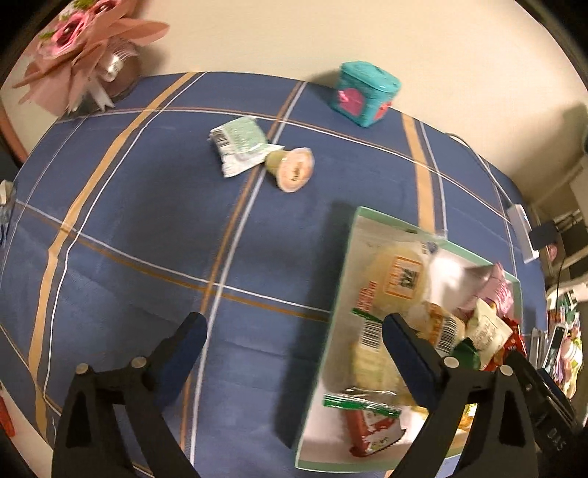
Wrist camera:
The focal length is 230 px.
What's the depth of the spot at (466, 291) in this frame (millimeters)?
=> approximately 214 millimeters
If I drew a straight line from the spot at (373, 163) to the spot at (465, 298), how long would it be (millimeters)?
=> approximately 205 millimeters
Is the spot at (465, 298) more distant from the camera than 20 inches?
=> no
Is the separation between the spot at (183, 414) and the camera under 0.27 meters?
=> yes
